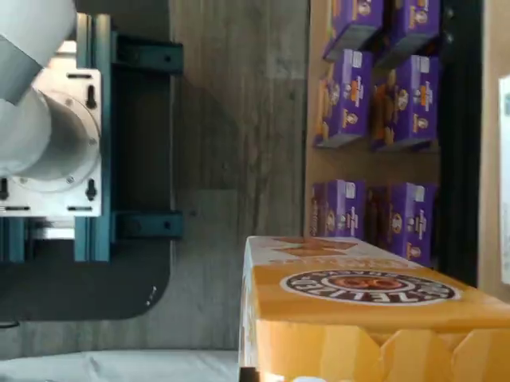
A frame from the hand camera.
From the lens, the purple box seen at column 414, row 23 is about 81.4 cm away.
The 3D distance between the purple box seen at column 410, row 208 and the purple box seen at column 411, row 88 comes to 20.2 cm.
